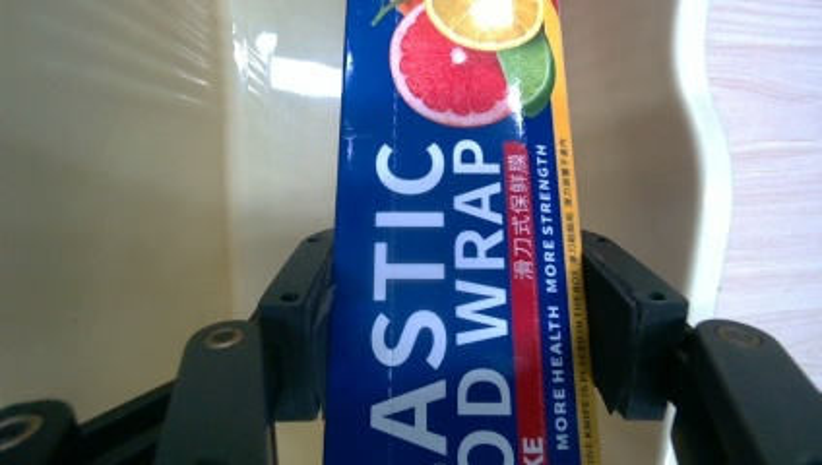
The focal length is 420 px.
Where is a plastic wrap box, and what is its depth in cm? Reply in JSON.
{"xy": [456, 291], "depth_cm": 8.5}
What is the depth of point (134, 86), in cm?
13.3
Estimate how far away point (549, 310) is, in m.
0.09
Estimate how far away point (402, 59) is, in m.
0.10
